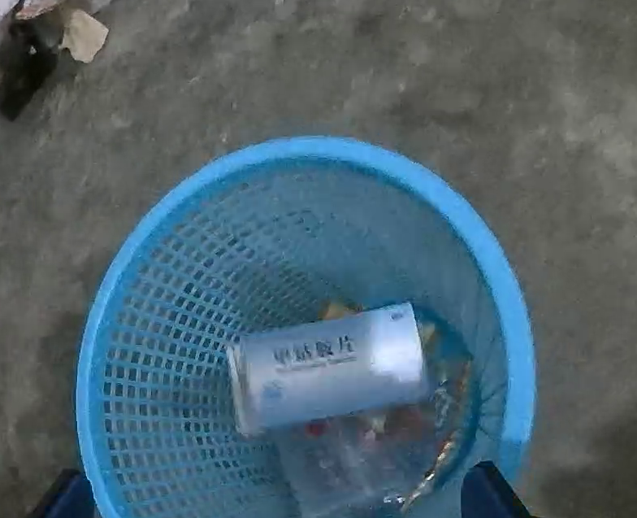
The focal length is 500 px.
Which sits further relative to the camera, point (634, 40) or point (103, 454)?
point (634, 40)

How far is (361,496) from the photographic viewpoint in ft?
1.097

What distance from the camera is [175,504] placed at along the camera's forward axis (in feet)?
0.870

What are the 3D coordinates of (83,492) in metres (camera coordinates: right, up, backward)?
(-0.053, -0.051, -0.094)

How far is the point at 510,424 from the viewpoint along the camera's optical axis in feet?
0.538

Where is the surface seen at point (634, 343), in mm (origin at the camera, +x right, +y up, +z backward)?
(249, -55, -332)

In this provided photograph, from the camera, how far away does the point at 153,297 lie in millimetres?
298

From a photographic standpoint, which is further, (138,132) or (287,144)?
(138,132)

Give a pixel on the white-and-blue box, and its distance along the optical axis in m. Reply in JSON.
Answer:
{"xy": [328, 369], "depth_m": 0.341}

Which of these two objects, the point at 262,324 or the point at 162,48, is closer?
the point at 262,324

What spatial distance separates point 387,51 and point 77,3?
65.0 cm

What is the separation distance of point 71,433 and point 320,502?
1.239 ft

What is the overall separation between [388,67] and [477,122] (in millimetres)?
121

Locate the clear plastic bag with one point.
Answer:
(344, 471)

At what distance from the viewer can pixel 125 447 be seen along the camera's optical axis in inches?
10.56

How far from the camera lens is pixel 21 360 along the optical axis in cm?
63.0

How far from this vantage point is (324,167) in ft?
0.809

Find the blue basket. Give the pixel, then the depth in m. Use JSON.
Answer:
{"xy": [149, 259], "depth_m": 0.287}

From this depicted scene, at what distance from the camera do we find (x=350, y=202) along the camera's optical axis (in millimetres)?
273

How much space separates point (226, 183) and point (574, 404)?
0.298 metres
